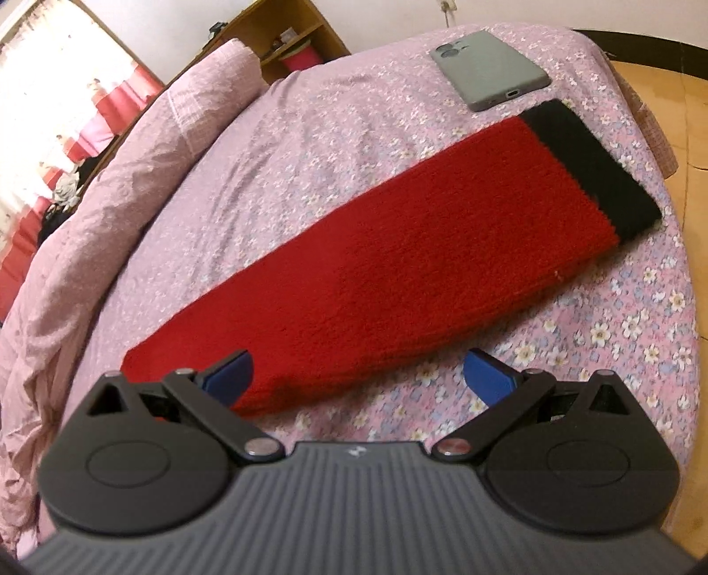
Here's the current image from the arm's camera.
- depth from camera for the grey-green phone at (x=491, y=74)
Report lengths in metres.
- 0.225m.
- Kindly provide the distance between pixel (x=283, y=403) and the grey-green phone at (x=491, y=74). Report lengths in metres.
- 0.287m.
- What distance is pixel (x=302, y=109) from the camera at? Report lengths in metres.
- 0.399m.
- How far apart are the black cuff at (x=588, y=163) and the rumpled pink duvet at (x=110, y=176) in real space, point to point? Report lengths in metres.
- 0.862m.
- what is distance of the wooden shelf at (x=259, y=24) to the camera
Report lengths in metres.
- 1.564m.
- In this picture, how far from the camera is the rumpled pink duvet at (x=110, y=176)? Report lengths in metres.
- 0.592m.
